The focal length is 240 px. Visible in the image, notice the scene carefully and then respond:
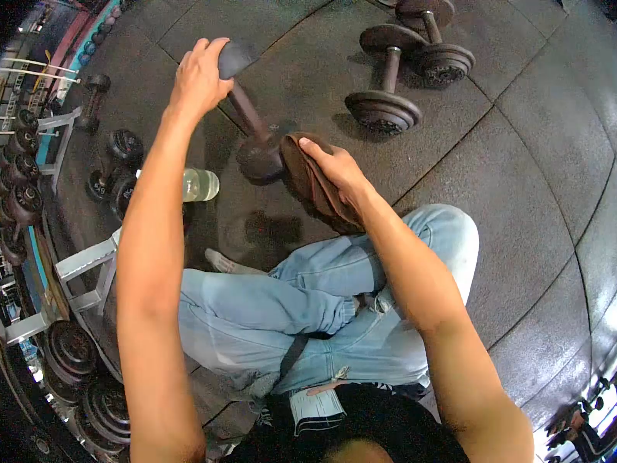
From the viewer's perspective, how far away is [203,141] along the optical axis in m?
0.517

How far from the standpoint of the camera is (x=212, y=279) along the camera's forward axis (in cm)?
42.1

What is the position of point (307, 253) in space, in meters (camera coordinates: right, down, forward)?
(-0.002, 0.044, 0.488)

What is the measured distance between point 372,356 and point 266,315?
0.210 meters

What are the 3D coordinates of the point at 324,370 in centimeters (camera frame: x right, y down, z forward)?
(2.8, 25.6, 38.5)

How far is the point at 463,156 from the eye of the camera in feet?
1.364

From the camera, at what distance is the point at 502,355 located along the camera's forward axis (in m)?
0.456

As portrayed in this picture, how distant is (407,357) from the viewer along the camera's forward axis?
363 mm

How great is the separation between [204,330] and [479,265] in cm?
59.7

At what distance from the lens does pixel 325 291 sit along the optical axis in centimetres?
46.0

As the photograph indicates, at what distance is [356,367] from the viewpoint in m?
0.372

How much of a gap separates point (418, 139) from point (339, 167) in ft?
0.741

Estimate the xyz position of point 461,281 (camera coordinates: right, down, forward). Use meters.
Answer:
(0.252, 0.083, 0.329)

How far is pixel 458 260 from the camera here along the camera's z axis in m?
0.321

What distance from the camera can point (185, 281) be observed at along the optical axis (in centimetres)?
38.7
